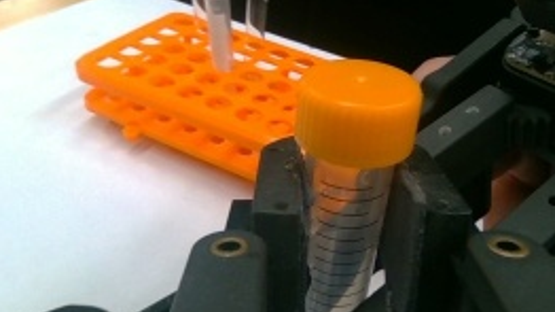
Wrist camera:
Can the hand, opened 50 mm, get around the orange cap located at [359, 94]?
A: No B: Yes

B

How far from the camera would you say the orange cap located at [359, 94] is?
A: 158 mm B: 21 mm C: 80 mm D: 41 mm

C

